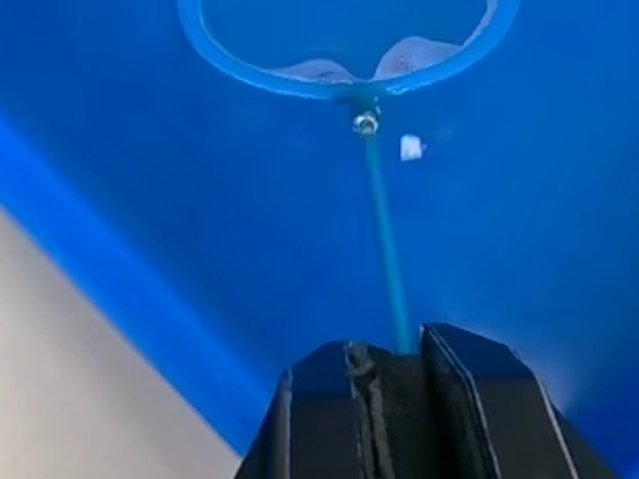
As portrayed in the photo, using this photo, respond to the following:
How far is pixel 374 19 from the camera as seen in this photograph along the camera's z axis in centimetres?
17.9

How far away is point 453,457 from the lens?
0.069 meters

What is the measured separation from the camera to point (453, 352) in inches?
3.07

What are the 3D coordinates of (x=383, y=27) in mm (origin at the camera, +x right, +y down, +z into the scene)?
(14, -45, 179)

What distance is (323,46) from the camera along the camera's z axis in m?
0.176

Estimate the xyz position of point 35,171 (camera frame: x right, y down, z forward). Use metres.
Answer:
(-0.040, -0.009, 0.116)

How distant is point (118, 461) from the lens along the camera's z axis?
0.191 meters

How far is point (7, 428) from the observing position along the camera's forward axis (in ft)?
0.644

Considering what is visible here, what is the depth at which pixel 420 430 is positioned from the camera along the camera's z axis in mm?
73

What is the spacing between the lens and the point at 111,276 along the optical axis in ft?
0.367

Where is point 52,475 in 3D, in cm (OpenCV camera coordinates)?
(-6.5, 5.7, 19.2)

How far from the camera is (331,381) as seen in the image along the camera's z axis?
7.4 centimetres
